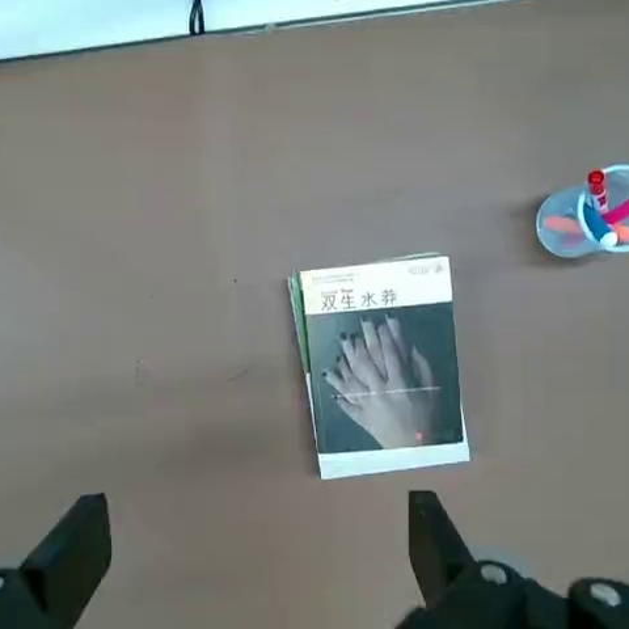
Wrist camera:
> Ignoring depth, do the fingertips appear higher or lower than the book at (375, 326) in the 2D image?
Lower
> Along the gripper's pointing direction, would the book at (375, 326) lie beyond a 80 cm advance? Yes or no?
No
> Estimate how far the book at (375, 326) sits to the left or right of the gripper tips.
10.1 cm to the right
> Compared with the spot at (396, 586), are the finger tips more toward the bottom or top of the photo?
Top
